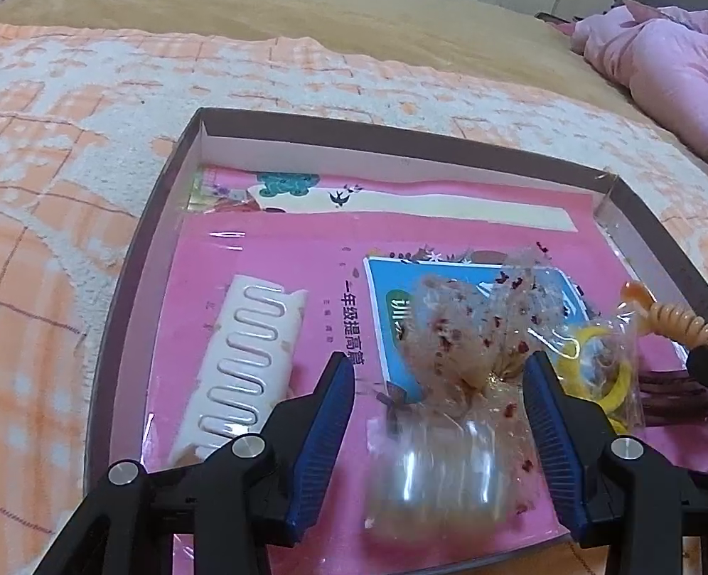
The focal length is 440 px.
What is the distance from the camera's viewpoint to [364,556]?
0.397 feet

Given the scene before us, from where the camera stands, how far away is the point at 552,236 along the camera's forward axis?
268 mm

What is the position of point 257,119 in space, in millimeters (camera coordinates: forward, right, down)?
(232, -57, -93)

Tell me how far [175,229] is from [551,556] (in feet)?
0.69

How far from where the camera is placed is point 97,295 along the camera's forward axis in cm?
16.8

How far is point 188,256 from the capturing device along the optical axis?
0.643 feet

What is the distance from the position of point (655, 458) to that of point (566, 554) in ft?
0.31

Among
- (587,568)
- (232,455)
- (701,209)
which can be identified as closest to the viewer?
(232,455)

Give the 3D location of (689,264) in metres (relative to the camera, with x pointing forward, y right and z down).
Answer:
(0.221, 0.213, -0.012)

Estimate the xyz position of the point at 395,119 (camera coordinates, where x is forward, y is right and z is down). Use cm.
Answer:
(33.3, 3.0, -13.4)

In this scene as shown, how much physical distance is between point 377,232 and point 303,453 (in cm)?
16.9

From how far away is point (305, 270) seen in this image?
20.4 centimetres

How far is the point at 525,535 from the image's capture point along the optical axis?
0.420 feet

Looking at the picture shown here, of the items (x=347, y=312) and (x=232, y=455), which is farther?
(x=347, y=312)

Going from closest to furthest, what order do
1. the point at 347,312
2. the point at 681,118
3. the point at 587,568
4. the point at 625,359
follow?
the point at 587,568 → the point at 625,359 → the point at 347,312 → the point at 681,118

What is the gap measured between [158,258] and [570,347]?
6.70 inches

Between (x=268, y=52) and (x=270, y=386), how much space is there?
384mm

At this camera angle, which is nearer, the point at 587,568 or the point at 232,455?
the point at 232,455

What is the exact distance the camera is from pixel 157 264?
0.17 m

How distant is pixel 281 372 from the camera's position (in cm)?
12.6

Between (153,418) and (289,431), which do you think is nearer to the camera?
(289,431)

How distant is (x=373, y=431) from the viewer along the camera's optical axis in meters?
0.15

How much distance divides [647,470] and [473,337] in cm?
8.9
